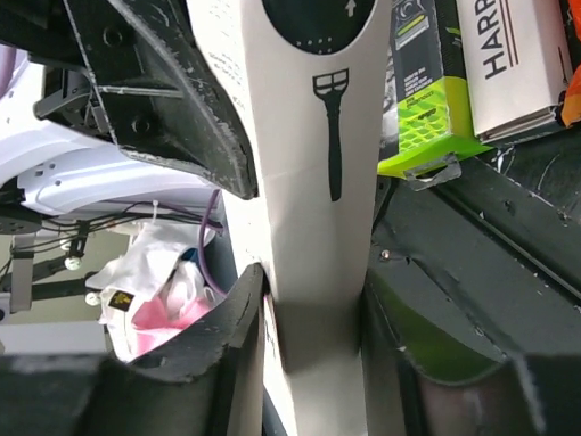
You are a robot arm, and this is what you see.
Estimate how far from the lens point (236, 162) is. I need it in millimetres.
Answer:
Close to 109 mm.
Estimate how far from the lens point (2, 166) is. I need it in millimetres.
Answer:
Close to 368 mm.
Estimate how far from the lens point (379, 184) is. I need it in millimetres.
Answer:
Close to 430 mm.
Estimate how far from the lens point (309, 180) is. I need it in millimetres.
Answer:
Close to 99 mm.
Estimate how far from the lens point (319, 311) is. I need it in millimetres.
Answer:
Close to 122 mm.
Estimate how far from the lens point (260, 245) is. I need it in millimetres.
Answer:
Close to 121 mm.
